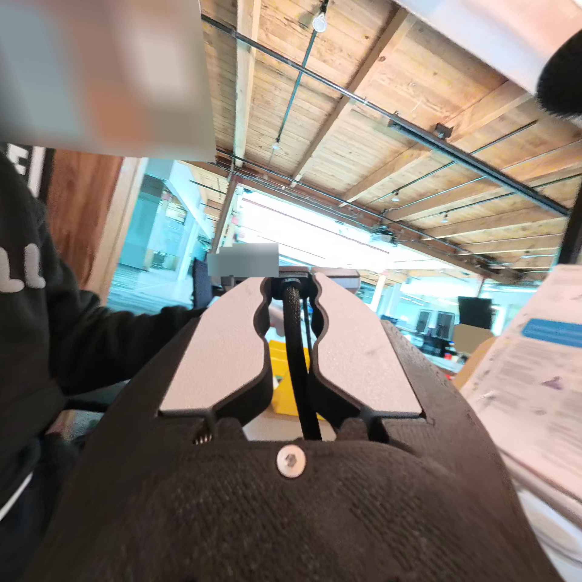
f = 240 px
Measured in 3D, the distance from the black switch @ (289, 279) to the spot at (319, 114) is 13.6 feet.
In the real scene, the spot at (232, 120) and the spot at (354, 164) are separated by 7.3 feet, point to point.
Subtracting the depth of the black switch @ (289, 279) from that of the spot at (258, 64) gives 9.1 feet.
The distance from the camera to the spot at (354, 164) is 14.3 feet.
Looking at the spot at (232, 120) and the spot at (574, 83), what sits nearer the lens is the spot at (574, 83).
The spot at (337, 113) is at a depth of 10.2 feet.
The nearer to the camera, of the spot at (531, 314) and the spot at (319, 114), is the spot at (531, 314).
